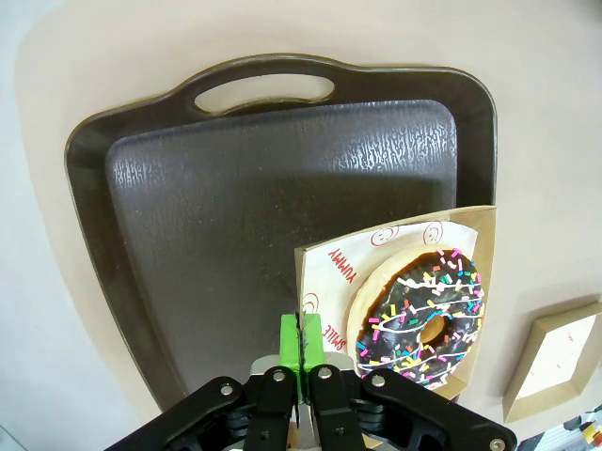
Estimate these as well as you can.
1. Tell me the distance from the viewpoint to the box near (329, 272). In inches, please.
6.1 inches
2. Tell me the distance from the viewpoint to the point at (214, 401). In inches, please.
3.4 inches
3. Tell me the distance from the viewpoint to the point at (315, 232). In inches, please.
9.4 inches
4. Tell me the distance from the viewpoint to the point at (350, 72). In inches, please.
6.9 inches
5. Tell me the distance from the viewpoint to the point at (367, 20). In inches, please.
7.4 inches
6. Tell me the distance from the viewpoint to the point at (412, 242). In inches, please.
6.5 inches
